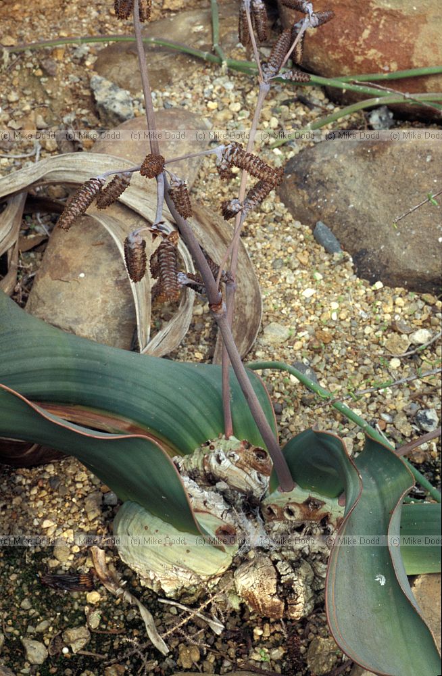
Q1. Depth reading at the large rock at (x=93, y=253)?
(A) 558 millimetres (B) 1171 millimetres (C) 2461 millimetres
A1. (B)

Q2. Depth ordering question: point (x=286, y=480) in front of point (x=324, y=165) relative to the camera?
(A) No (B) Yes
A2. (B)

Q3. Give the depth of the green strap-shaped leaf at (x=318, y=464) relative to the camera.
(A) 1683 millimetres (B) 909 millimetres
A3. (B)

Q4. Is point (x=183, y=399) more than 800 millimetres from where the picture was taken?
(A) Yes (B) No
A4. (A)

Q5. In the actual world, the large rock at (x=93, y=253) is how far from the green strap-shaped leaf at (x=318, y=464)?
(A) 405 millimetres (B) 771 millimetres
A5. (A)

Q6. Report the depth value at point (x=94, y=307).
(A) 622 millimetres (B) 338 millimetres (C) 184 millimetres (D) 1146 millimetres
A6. (D)

